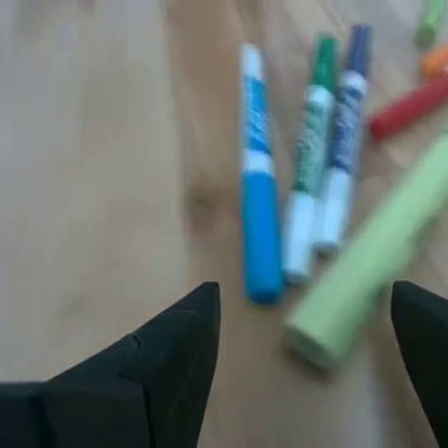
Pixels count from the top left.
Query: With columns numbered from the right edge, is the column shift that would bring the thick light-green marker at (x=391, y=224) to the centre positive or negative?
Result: Positive.
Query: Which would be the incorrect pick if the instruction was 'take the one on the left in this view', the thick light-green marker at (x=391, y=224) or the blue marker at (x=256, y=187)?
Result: The thick light-green marker.
